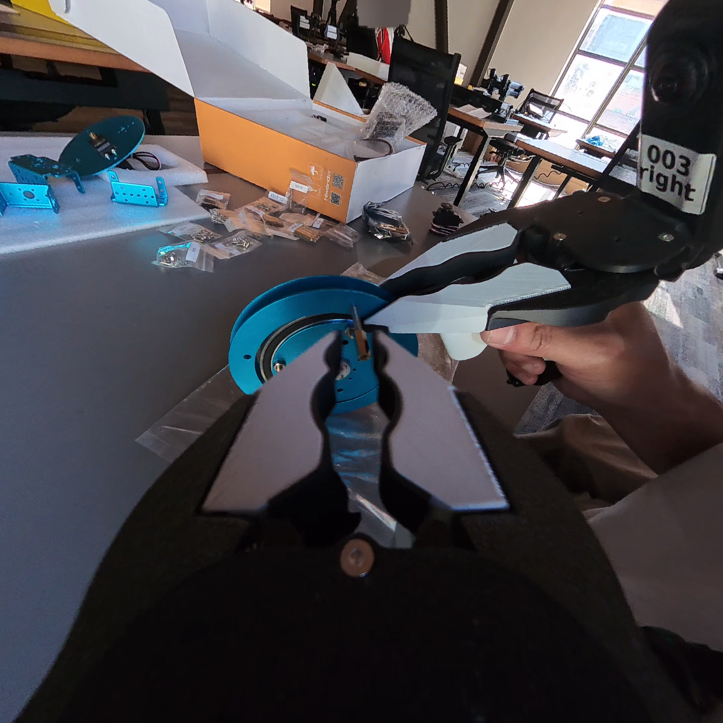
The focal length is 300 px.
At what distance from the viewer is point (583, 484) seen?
1.325 ft

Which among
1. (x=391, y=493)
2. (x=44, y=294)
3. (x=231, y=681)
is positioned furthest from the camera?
(x=44, y=294)

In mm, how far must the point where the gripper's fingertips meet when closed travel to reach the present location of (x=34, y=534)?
199

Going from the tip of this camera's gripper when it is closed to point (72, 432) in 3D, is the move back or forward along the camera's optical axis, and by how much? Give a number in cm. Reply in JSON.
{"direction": "forward", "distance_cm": 4.1}

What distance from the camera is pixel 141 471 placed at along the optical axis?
0.188 metres

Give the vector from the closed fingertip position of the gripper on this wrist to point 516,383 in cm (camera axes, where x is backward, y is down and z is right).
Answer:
(-8.7, 3.2, 12.3)

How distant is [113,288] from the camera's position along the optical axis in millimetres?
282

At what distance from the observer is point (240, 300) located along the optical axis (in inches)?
12.25

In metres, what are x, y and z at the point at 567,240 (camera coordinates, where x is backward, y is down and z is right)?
(-0.158, -0.063, 0.107)

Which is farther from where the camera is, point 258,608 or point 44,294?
point 44,294

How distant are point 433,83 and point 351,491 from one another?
240.7 centimetres

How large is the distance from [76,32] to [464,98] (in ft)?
8.021

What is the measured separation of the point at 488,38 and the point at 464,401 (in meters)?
7.079

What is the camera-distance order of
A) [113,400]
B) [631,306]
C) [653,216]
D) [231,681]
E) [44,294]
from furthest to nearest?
[44,294] → [113,400] → [631,306] → [653,216] → [231,681]

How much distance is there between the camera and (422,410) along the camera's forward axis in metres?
0.088

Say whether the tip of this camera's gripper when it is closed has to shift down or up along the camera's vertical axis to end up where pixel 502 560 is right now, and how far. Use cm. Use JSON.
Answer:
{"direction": "down", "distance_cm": 5.0}

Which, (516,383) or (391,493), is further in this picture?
(516,383)

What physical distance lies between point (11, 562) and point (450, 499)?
0.718 feet

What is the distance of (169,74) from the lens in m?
0.461

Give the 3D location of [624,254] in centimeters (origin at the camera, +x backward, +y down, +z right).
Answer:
(-14.3, -5.0, 12.4)

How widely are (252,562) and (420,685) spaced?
29 mm

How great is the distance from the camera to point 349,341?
0.577 feet

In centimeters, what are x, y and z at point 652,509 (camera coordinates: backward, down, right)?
(-21.5, 10.5, 20.7)

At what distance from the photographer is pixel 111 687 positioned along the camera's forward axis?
3.9cm

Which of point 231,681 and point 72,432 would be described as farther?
point 72,432

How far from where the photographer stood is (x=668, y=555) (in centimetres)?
18.7

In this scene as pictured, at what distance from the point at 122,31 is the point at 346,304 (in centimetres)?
65.1
